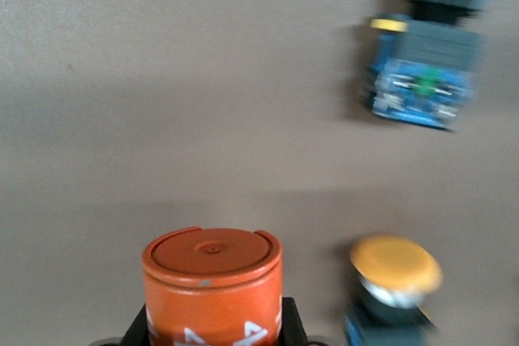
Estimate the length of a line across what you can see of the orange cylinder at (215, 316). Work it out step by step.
Physical size ≈ 4.2 cm
Endpoints: (147, 316), (280, 316)
Apparent size = 280 − 147 = 133 px
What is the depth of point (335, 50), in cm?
17.6
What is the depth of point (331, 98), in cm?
18.3
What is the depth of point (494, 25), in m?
0.174
